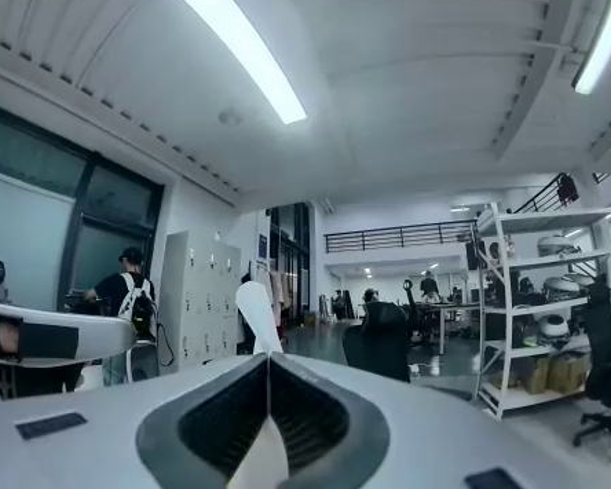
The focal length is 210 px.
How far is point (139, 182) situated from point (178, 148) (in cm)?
63.9

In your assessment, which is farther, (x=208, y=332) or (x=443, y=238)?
(x=443, y=238)

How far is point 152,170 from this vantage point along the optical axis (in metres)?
1.888

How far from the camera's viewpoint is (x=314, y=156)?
7.866ft

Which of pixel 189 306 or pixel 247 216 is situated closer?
pixel 189 306

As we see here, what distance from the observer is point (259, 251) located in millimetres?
3795

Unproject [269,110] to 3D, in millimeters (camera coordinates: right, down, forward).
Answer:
(-300, -1230, 1712)

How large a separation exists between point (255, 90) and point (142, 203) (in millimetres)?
1831

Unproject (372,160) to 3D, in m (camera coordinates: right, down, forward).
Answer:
(0.837, -1.027, 2.477)

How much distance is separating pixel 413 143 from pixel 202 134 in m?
2.295

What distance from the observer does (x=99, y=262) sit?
1.469 metres

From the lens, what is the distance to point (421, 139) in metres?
2.087

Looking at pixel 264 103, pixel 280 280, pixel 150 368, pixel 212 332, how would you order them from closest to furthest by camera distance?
1. pixel 150 368
2. pixel 264 103
3. pixel 212 332
4. pixel 280 280

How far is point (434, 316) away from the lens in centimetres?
319.4

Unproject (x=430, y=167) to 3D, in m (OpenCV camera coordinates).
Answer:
(1.524, -0.926, 2.334)

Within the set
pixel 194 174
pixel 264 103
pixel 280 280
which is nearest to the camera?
pixel 264 103

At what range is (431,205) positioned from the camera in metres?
4.348

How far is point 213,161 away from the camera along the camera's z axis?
7.736ft

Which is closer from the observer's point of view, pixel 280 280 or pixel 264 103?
pixel 264 103

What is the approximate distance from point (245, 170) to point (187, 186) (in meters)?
0.781

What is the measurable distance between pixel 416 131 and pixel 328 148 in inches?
37.83

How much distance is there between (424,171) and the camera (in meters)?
2.352

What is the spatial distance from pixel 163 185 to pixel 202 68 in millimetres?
1569
